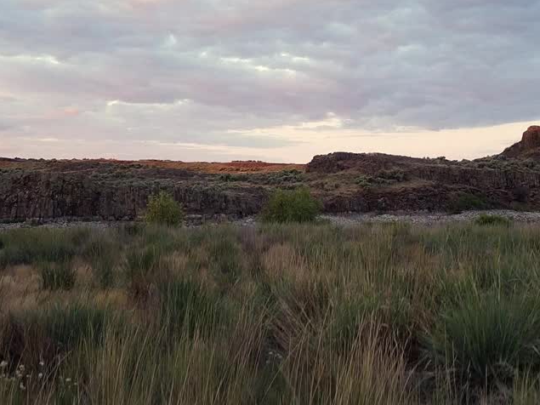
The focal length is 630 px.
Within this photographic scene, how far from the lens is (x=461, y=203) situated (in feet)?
134

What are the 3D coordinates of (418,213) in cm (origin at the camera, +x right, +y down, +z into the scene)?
(920, 66, 3827)

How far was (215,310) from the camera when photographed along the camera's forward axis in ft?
17.7

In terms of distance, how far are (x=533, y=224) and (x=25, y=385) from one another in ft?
46.4

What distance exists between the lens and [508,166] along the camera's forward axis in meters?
54.1

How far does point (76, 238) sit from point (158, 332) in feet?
37.9

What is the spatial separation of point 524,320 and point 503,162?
60387mm

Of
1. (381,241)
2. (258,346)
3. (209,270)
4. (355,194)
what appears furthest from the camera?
(355,194)

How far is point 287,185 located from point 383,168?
29.4ft

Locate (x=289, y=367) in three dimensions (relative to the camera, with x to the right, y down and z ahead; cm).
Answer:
(13, 103, 403)

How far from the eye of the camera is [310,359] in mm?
4056

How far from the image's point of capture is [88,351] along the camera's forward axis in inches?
159

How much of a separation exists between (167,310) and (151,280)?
2421 mm

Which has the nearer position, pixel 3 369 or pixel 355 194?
pixel 3 369

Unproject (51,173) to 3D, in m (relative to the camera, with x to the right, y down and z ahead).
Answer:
(-11.34, -1.55, 34.44)

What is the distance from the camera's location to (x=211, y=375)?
3564 mm

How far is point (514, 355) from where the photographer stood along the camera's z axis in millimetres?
3828

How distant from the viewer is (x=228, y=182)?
4436cm

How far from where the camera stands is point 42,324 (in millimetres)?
5279

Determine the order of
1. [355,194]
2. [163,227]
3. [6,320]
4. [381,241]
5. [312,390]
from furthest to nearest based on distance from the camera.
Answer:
[355,194]
[163,227]
[381,241]
[6,320]
[312,390]

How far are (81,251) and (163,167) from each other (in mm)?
53389

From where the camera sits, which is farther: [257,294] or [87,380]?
[257,294]

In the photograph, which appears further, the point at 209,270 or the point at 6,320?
the point at 209,270
